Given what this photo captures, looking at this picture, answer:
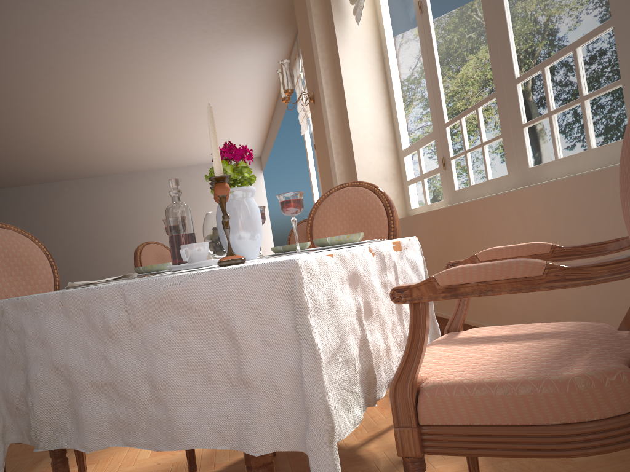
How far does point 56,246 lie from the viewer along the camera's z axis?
17.6 meters

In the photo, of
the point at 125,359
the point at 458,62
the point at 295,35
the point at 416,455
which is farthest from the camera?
the point at 295,35

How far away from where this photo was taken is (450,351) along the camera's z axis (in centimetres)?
114

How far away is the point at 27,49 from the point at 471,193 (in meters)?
7.07

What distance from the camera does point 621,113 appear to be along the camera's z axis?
1.90m

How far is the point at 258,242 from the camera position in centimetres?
130

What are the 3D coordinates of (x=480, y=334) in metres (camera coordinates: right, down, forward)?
(0.38, 0.21, 1.27)

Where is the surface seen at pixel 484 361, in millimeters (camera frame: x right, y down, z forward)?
(317, 222, 1021)

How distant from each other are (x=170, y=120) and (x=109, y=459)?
36.7ft

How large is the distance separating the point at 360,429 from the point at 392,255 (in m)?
0.98

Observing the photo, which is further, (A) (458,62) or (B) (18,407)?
(A) (458,62)

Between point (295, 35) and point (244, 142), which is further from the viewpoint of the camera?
point (244, 142)

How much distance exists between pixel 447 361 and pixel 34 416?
0.82m

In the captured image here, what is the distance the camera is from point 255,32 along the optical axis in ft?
26.8

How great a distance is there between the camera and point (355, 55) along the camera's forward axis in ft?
13.9

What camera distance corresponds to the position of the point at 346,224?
2.17 meters

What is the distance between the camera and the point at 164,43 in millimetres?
8107

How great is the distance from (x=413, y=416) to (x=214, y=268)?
449 mm

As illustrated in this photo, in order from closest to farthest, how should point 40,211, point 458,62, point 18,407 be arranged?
point 18,407, point 458,62, point 40,211

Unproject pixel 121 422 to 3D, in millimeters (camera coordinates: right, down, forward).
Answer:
(-359, 334, 1013)

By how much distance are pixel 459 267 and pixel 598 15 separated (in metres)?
1.55

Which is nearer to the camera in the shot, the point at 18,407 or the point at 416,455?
the point at 416,455

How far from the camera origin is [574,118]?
215cm
